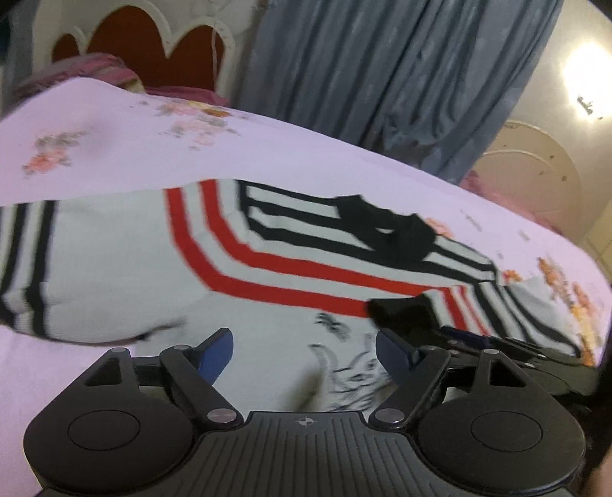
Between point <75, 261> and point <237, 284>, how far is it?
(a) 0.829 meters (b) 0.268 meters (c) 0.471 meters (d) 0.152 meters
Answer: (d) 0.152 meters
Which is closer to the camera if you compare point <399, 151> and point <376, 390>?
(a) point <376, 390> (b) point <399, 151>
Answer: (a) point <376, 390>
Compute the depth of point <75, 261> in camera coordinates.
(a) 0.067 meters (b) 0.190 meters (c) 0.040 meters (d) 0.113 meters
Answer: (b) 0.190 meters
